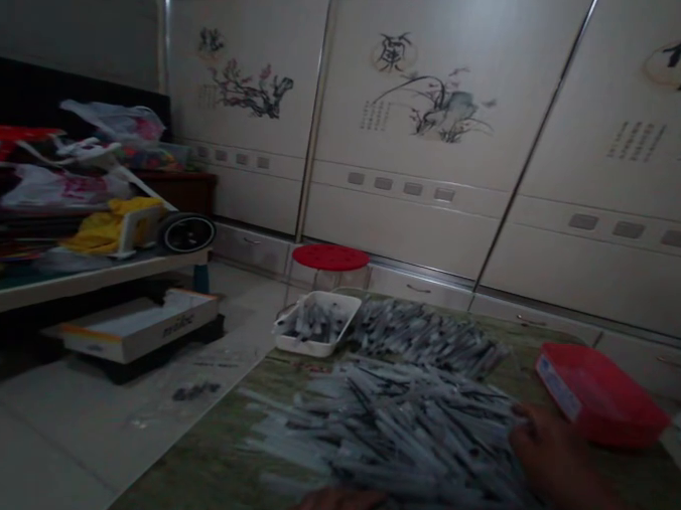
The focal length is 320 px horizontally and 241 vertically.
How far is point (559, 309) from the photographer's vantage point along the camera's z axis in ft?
4.194

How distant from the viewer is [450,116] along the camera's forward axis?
3.883 ft

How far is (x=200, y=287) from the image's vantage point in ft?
5.292

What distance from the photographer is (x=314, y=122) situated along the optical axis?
152.5 centimetres

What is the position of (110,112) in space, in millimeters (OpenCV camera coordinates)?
(-1022, -870, 1597)

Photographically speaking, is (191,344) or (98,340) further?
(191,344)

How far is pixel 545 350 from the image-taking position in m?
0.594

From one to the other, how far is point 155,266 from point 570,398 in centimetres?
139.5

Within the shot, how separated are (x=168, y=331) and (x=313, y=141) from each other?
1209mm

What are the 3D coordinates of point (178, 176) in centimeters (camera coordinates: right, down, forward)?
(-85.4, -57.2, 188.0)

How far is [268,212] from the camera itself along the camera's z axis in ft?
6.334

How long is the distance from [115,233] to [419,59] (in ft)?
4.636

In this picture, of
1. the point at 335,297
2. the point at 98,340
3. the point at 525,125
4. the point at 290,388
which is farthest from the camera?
the point at 98,340

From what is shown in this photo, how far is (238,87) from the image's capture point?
166.1 centimetres

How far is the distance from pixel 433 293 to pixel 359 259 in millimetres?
397

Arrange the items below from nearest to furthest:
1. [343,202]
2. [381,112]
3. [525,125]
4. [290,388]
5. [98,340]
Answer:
[290,388] < [525,125] < [98,340] < [381,112] < [343,202]

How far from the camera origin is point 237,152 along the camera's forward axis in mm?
1847

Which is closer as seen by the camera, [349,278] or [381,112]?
[381,112]

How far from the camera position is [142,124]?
1.810 meters

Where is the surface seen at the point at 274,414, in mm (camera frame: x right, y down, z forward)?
(-86, 298, 509)

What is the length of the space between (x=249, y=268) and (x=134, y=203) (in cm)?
85.3

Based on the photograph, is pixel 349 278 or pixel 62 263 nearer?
pixel 62 263

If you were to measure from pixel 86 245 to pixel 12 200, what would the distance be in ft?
0.930
